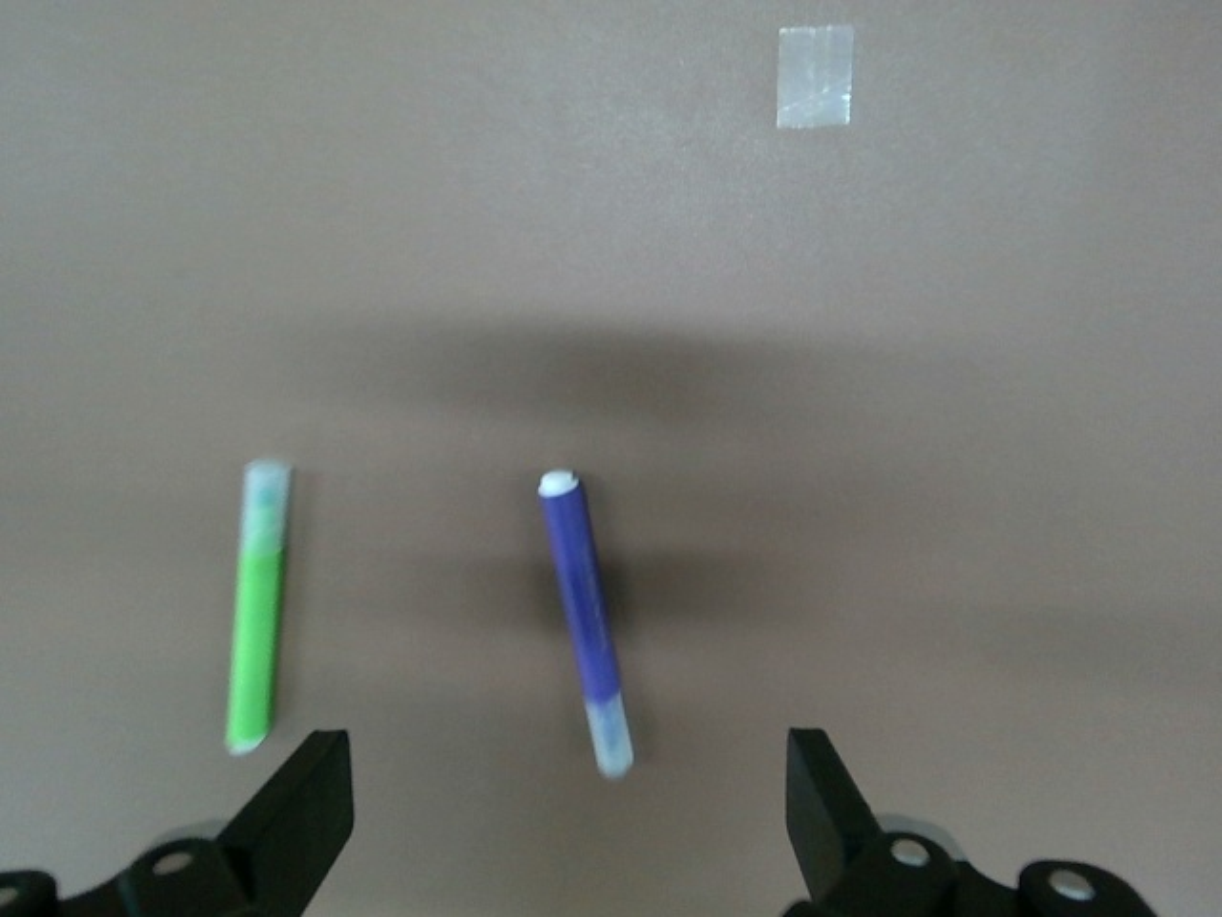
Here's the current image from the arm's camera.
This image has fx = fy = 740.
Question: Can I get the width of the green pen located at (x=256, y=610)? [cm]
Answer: 1.9 cm

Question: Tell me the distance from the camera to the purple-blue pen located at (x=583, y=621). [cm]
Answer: 29.2 cm

